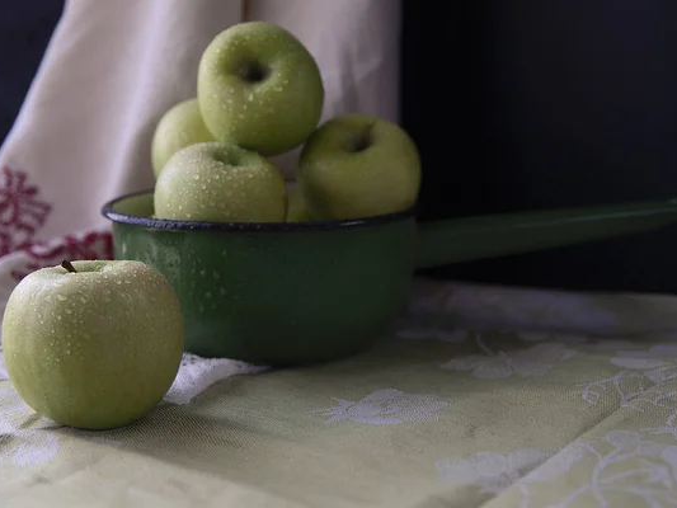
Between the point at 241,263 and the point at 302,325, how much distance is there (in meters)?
0.07

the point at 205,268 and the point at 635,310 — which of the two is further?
the point at 635,310

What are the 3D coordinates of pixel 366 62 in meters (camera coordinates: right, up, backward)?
(0.03, 0.19, -0.85)

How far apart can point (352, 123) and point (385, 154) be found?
5 cm

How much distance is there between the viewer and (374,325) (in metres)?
0.71

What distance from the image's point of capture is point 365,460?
0.50m

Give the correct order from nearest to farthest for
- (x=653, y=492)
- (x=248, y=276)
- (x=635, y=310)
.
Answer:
1. (x=653, y=492)
2. (x=248, y=276)
3. (x=635, y=310)

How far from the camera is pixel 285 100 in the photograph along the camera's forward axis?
680mm

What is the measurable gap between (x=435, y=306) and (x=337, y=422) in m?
0.29

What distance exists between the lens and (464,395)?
0.62m

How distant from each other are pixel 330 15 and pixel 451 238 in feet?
0.87

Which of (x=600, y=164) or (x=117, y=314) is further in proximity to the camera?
(x=600, y=164)

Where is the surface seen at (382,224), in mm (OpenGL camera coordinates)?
(35, 24, -682)

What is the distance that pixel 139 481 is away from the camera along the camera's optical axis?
1.56 ft

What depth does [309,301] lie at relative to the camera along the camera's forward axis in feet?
2.17

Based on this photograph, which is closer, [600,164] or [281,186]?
[281,186]

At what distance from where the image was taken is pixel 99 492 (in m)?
0.47

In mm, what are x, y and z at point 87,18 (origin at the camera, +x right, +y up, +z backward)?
(-265, 248, -913)

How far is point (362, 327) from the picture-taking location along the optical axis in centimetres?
69

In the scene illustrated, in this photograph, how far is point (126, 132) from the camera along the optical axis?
89 centimetres

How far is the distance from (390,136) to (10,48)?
0.51 meters

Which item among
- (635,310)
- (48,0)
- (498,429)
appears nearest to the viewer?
(498,429)

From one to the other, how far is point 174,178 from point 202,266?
7 cm
